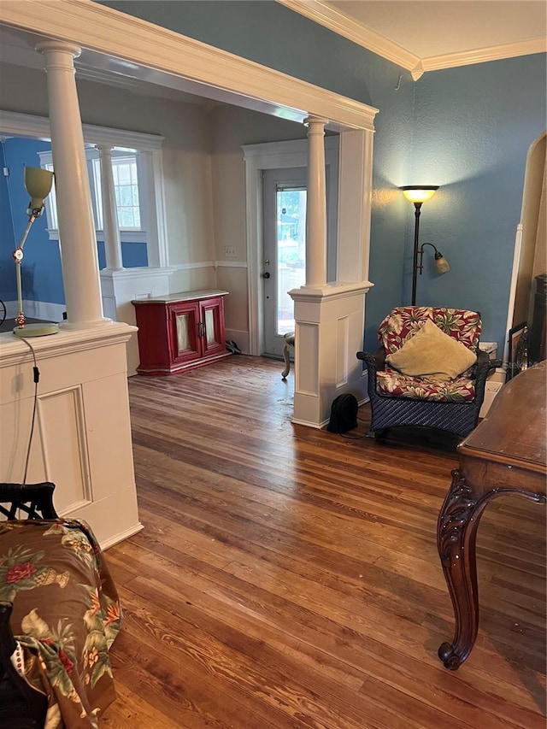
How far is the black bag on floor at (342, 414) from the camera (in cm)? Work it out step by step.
Edges: (342, 393), (342, 434)
Physical size ≈ 29.7 cm
Apparent size = 434 - 393 = 41 px
Focal length ≈ 540 px
Depth = focal length * physical size / apparent size = 540 * 29.7 / 41 = 391.2 cm
